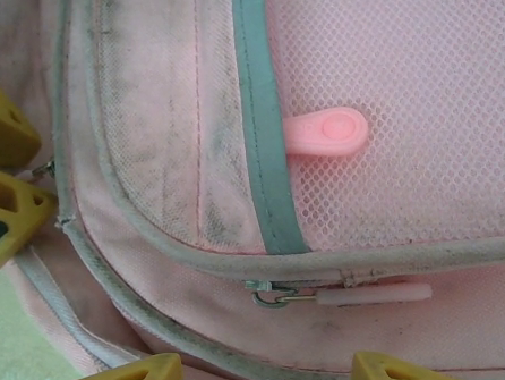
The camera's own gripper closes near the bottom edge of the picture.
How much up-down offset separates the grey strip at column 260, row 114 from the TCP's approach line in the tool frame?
Target offset 1.8 inches up.
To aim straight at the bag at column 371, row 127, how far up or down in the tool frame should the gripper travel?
Offset is 1.6 inches up.
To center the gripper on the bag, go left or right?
Hmm, right.
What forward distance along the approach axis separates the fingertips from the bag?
It's 1.7 inches.
